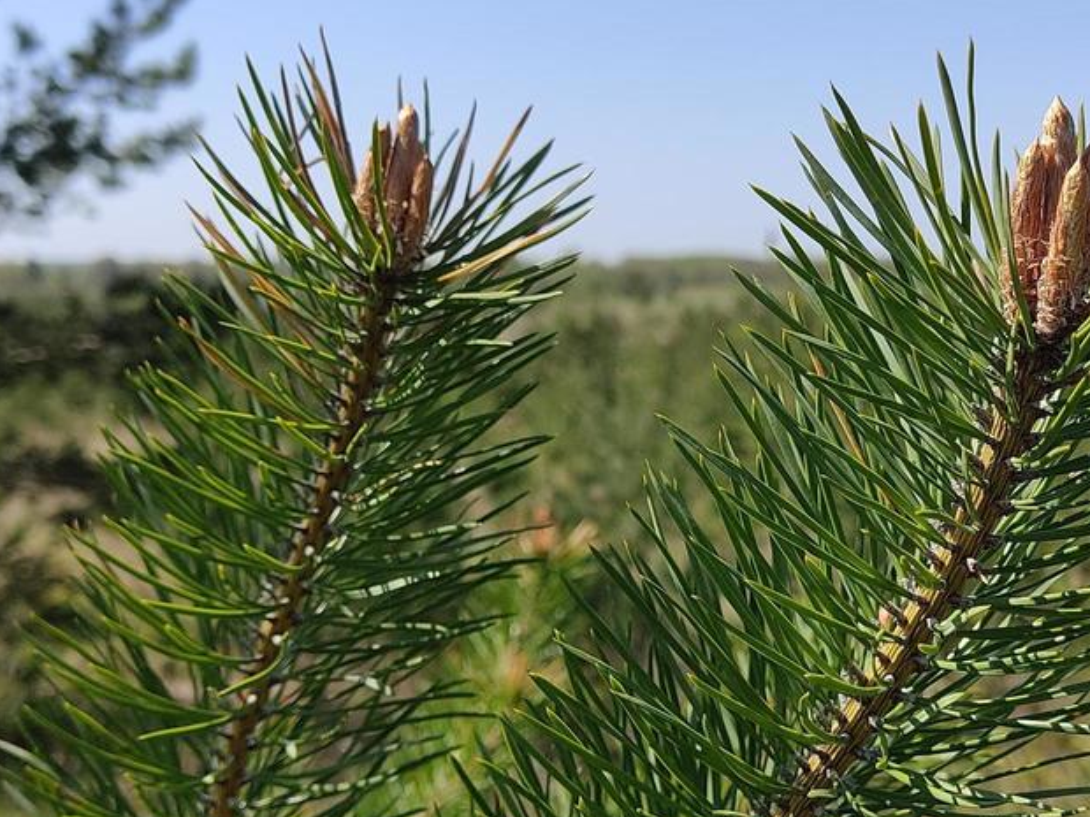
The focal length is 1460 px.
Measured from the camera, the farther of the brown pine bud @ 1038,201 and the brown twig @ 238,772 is the brown twig.
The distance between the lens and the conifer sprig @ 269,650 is 10 inches.
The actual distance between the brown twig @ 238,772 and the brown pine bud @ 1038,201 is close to 7 inches.
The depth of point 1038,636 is 9 inches.
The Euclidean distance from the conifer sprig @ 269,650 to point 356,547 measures 1 inch.
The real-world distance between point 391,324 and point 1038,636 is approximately 4 inches.
